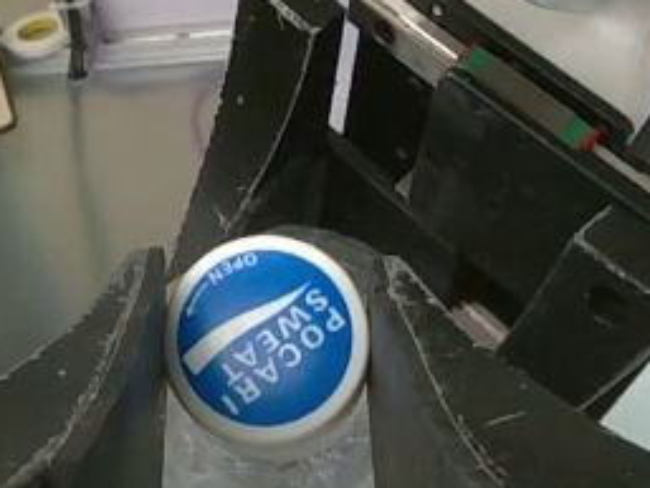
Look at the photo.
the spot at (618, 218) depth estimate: 17.2 cm
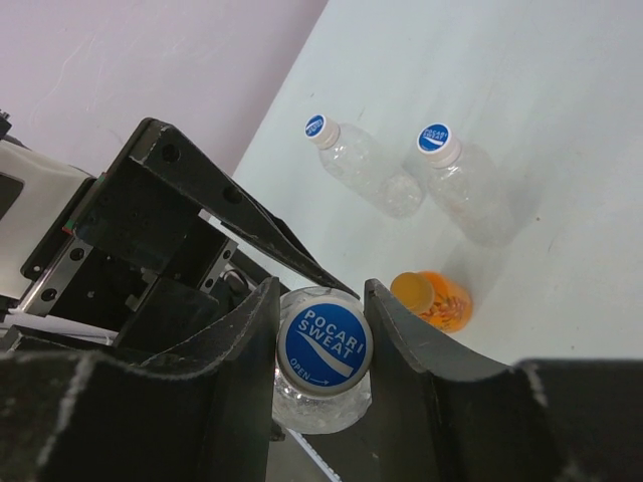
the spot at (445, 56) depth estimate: 58.9 cm
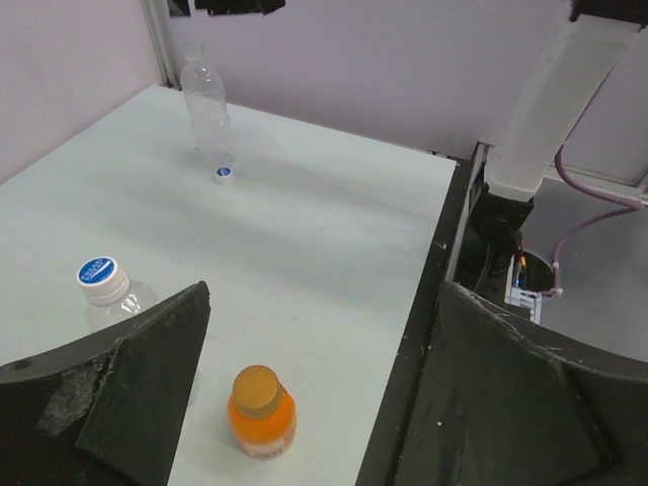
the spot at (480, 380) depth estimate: 10.9 cm
